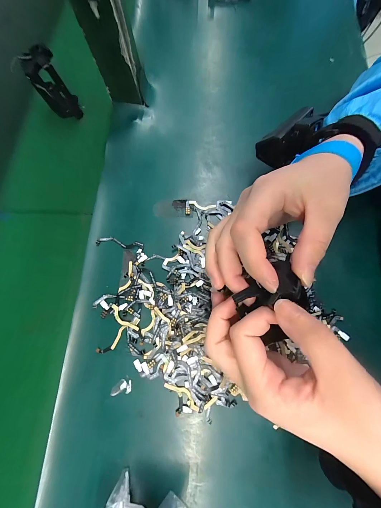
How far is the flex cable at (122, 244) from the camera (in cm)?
25.1
